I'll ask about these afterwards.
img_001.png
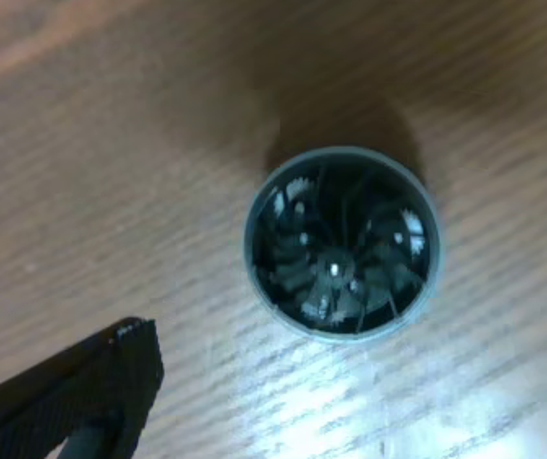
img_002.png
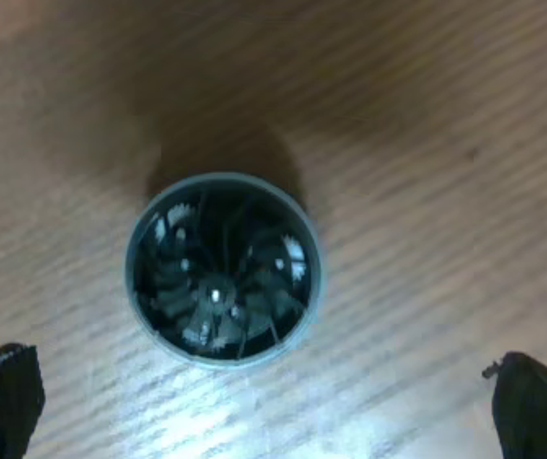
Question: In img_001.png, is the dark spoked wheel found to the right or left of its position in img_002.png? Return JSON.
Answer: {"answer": "right"}

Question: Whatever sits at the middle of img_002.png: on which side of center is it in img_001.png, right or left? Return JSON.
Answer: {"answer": "right"}

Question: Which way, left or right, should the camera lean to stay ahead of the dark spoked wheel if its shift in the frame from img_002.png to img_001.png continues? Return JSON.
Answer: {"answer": "right"}

